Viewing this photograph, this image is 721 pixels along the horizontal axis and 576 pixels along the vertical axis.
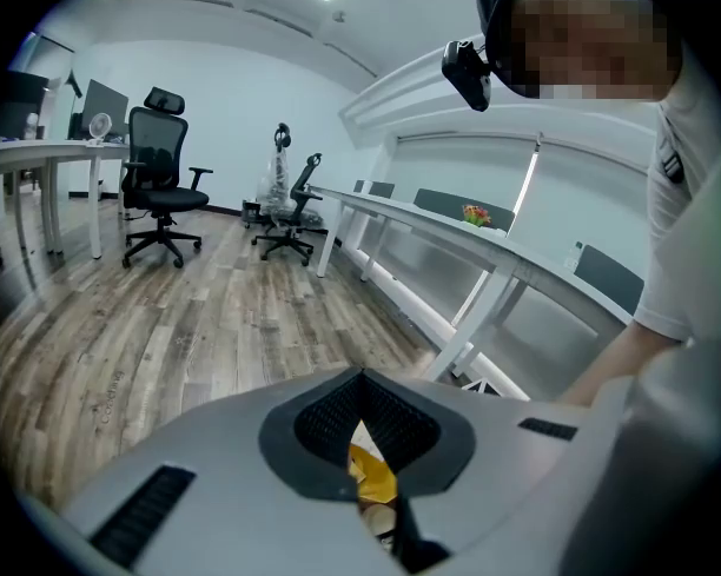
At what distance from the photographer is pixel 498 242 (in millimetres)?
411

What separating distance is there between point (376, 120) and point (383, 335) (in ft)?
9.359

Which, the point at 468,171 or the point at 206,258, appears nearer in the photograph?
the point at 206,258

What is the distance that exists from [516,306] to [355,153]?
3060 millimetres

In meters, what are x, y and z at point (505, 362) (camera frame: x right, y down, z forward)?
(1.007, 0.524, 0.989)

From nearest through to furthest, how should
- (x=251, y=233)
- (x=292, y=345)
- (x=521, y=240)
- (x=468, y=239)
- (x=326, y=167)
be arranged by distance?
1. (x=468, y=239)
2. (x=292, y=345)
3. (x=521, y=240)
4. (x=251, y=233)
5. (x=326, y=167)

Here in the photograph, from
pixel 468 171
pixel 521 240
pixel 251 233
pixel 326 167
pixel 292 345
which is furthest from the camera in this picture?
pixel 326 167

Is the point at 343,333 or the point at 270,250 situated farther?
the point at 270,250

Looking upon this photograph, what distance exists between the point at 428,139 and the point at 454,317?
1.954 metres

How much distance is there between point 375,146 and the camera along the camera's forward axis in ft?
6.851

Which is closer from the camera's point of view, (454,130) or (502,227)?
(502,227)

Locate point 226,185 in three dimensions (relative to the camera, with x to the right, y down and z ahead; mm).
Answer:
(-1941, -1473, 1994)

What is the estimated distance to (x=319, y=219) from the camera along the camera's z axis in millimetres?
1506

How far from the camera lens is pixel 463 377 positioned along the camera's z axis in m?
1.012

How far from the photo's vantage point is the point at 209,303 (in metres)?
0.783

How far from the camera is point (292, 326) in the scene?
0.913 m

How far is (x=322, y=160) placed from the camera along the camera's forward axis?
2.389 m

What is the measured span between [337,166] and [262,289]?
8.111ft

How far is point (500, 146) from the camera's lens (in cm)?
98.4

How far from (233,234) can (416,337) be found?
6.843 feet

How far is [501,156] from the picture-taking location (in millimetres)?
993

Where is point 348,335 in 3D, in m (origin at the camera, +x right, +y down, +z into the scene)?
(-0.072, 0.277, 1.024)

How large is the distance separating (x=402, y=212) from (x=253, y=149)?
261.6 cm
